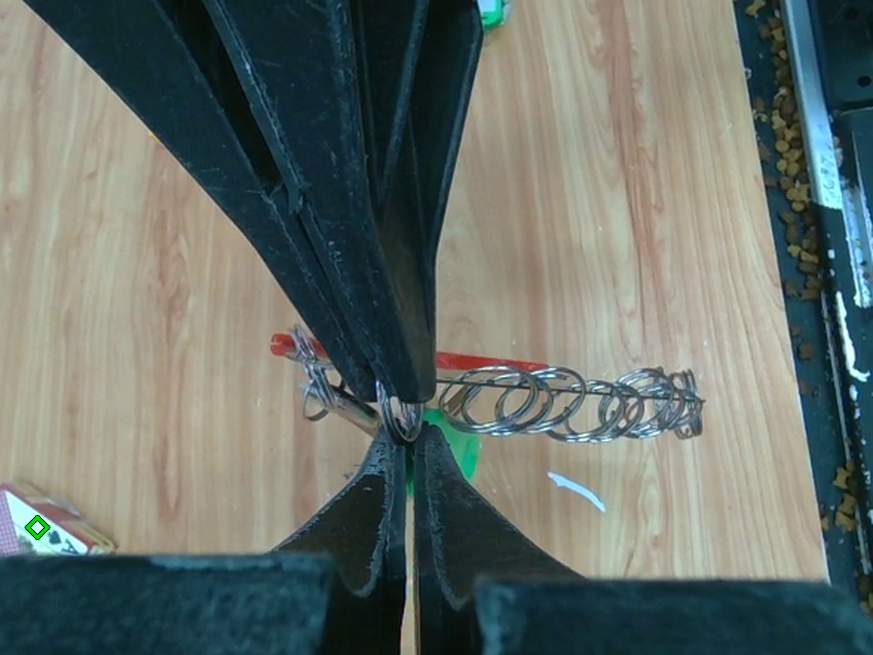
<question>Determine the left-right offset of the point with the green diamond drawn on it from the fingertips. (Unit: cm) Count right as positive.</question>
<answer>-23.9</answer>
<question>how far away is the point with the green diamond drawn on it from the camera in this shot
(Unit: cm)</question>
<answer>40.1</answer>
